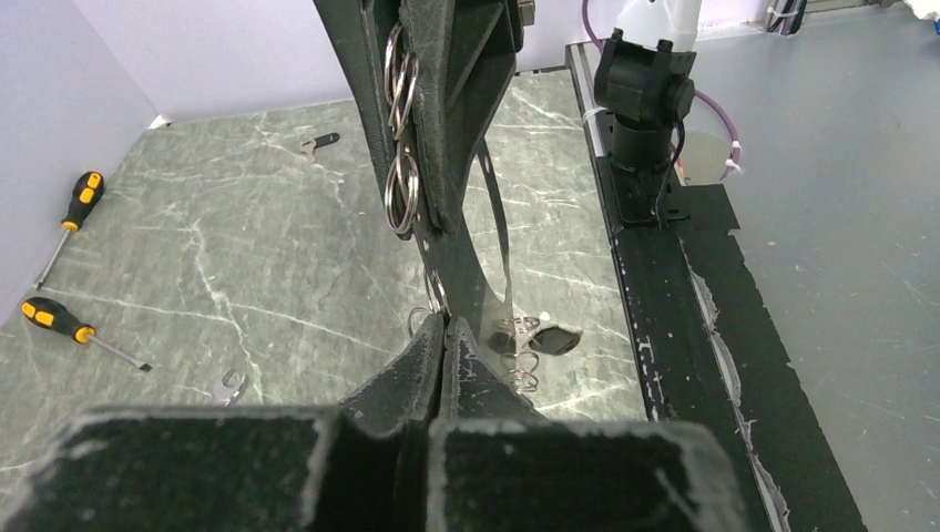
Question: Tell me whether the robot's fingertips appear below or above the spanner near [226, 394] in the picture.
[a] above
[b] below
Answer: a

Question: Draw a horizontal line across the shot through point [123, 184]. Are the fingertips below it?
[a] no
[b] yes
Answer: b

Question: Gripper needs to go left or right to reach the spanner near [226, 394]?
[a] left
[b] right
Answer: a

